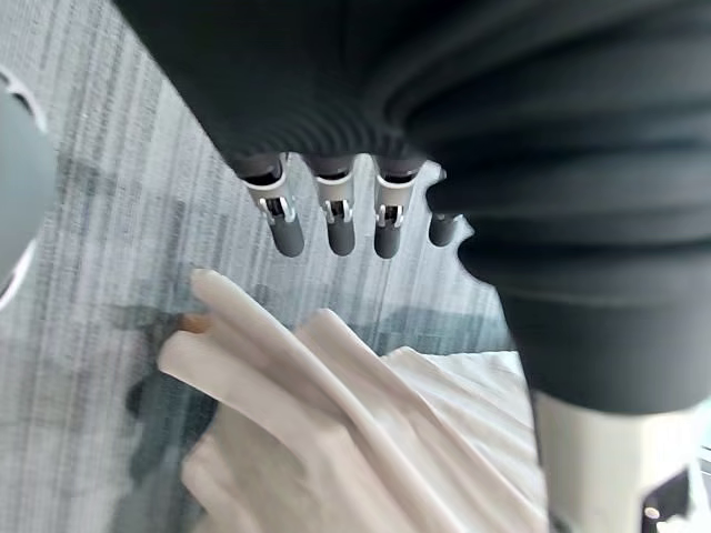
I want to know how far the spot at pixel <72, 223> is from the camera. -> 480 mm.
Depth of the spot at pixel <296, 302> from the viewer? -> 735 mm.
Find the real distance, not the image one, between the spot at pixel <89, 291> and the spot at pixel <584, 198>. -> 646 mm.
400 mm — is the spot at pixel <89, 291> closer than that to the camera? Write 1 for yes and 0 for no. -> 0
